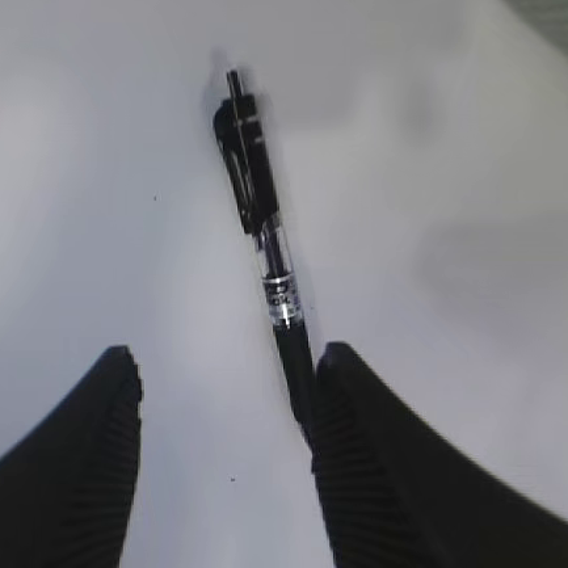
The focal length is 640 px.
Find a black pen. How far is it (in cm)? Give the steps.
Pixel: (236, 122)
Opposite edges: (227, 77), (307, 438)
Apparent size = √((307 - 227)² + (438 - 77)²) = 370 px
Actual size ≈ 13.7 cm
Distance = focal length × actual size / apparent size = 640 × 13.7 / 370 = 23.7 cm
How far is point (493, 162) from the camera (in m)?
0.23
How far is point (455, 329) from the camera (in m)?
0.24
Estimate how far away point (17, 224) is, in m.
0.23
